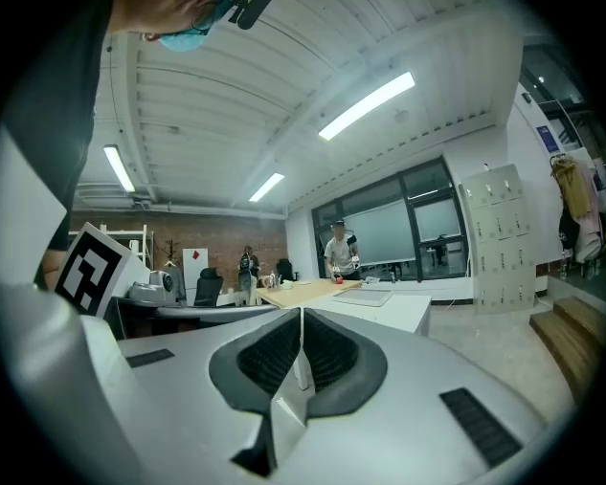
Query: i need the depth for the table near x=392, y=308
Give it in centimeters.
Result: The table near x=392, y=308 sits about 69.6 cm away.
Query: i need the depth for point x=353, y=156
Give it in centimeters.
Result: Point x=353, y=156 sits about 243.8 cm away.
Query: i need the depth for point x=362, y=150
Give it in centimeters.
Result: Point x=362, y=150 sits about 226.2 cm away.
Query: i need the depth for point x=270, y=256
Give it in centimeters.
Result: Point x=270, y=256 sits about 447.1 cm away.
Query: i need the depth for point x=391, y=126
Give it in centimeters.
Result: Point x=391, y=126 sits about 164.9 cm away.
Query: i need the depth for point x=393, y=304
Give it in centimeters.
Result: Point x=393, y=304 sits about 74.2 cm away.
